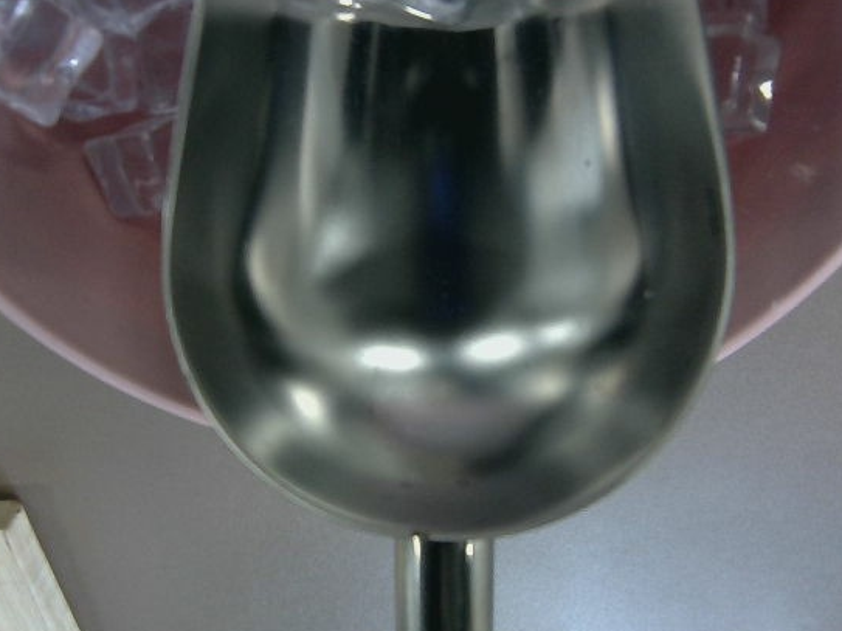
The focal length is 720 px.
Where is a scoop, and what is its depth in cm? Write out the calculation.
Location: (447, 267)
Edges: (166, 293), (728, 293)
Size in pixels = 728 - 166 = 562 px
Real size ≈ 10.8 cm
Distance = focal length × real size / size in pixels = 720 × 10.8 / 562 = 13.8 cm
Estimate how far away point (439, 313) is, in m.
0.138
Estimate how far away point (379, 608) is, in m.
0.329
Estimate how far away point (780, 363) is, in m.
0.265
